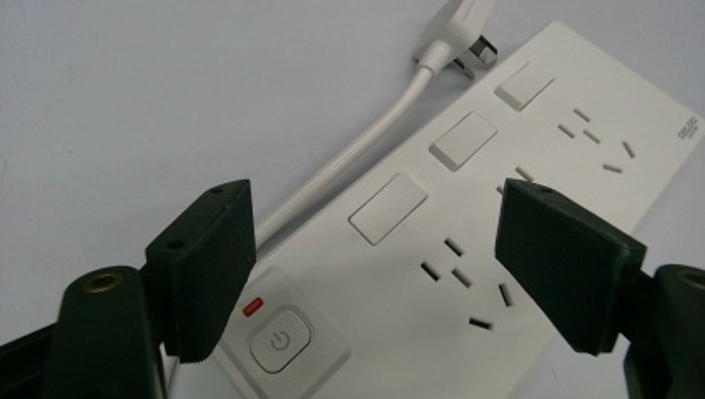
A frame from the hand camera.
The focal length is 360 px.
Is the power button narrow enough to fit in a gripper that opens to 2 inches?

yes

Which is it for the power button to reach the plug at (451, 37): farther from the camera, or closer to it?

farther

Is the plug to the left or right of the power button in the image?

right

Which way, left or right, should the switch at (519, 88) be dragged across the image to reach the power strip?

left

